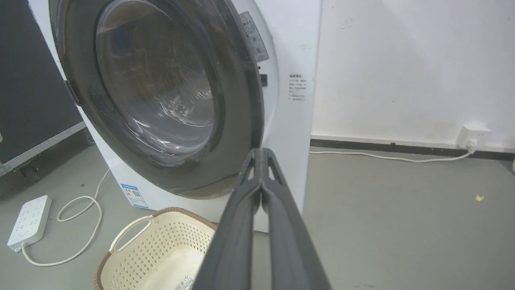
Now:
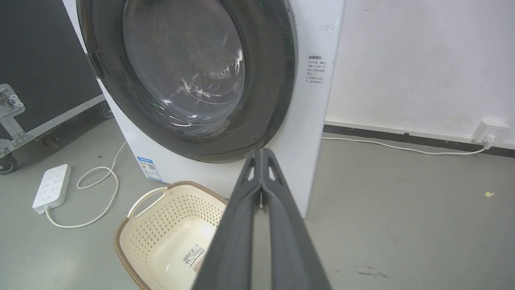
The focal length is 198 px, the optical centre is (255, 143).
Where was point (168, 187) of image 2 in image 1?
[153, 216]
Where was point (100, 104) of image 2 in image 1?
[83, 130]
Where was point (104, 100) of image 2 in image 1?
[85, 126]
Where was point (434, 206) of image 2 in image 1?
[427, 214]
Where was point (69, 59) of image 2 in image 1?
[51, 86]
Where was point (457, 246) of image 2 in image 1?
[455, 254]
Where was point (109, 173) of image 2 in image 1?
[92, 203]
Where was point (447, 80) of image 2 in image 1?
[425, 89]
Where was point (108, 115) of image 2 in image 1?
[91, 141]
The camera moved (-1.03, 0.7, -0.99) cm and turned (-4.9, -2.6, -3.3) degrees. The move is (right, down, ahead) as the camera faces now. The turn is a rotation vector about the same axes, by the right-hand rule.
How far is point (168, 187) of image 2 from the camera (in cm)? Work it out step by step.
Same point in image 1: (153, 216)
Lens distortion: small
Corrected for the turn = (153, 216) rotated by (4.9, 2.6, 3.3) degrees = (163, 191)
Shift in x = 163 - 168 = -5 px, too small to triangulate
Depth ≈ 56.3 cm
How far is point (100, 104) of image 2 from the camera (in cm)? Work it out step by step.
Same point in image 1: (83, 130)
Lens distortion: too large to triangulate
Depth ≈ 121.2 cm
